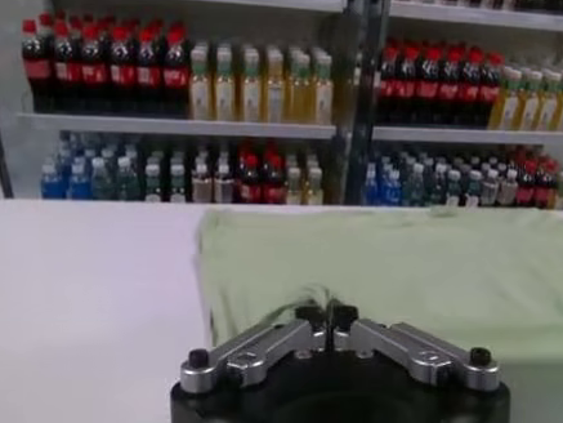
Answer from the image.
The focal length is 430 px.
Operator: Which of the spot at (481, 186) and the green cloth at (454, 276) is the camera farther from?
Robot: the spot at (481, 186)
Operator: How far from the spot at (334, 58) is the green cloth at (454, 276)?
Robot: 0.96 m
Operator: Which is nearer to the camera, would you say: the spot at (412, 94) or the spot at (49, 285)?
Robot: the spot at (49, 285)
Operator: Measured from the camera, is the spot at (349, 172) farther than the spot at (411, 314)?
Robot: yes
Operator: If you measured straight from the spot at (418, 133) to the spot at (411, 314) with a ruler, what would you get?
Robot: 1.00 m
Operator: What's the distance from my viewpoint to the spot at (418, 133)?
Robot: 1.30 m
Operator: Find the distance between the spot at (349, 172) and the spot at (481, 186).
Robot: 0.51 m
